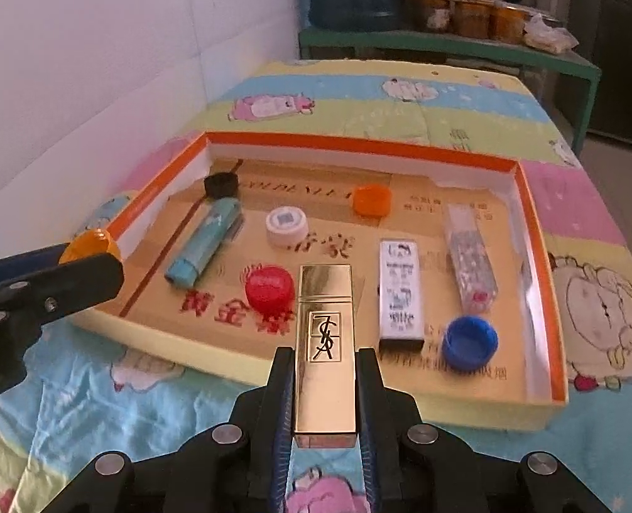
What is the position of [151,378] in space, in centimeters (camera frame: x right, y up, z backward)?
(-9.4, -6.9, -19.8)

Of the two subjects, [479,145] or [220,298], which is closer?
[220,298]

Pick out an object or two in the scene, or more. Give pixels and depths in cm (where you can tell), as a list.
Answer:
- flat carton (400,297): 21.9 cm
- cap (471,342): 19.9 cm
- clear case (471,259)
- bedspread (462,105): 48.1 cm
- lipstick case (325,331): 11.8 cm

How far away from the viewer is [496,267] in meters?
0.246

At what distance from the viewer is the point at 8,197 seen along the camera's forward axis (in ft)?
0.814

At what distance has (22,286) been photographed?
98 mm

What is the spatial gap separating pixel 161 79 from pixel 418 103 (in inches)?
13.40

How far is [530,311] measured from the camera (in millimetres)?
214

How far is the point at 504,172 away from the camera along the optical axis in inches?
11.91

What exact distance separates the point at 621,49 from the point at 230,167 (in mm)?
2005

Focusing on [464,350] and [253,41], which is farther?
[253,41]

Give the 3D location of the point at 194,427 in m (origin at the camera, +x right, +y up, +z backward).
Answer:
(-0.062, -0.087, -0.177)

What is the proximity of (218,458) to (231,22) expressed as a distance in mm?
676

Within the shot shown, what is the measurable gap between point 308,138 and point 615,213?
1380 millimetres

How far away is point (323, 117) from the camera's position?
457mm

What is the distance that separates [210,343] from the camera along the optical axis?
218mm

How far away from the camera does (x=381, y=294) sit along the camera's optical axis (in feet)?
0.725

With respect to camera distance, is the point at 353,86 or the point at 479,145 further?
the point at 353,86
